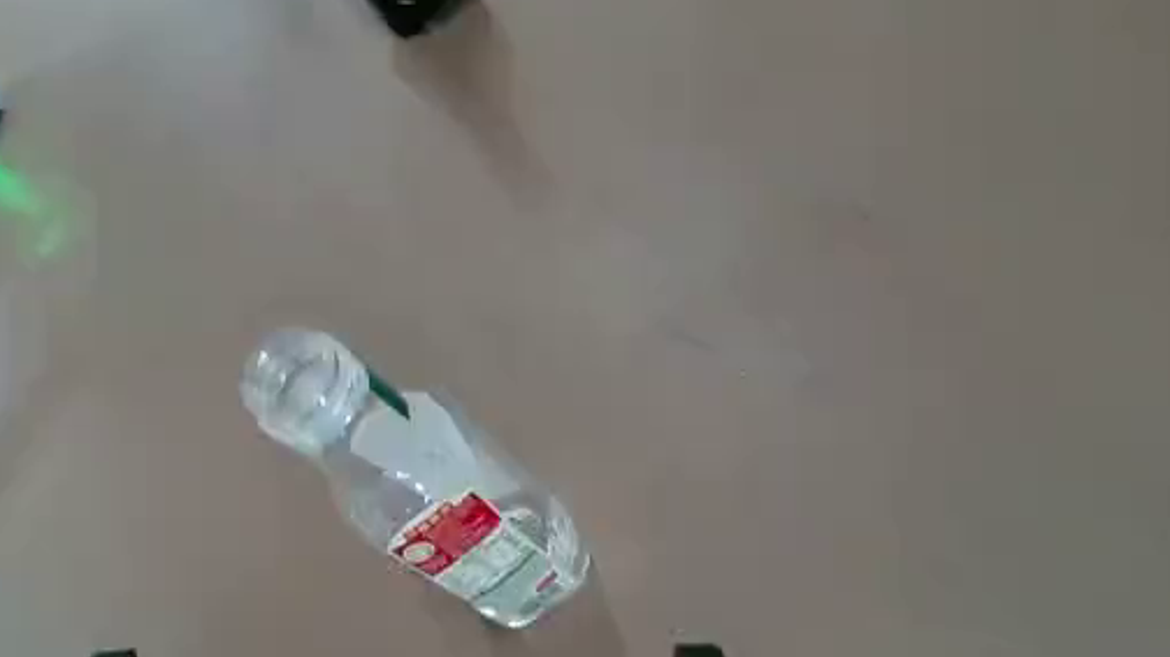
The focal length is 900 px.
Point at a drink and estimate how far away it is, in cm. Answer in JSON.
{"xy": [423, 484], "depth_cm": 35.1}
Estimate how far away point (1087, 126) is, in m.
0.431
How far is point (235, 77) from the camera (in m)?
0.922
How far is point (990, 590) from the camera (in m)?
0.347
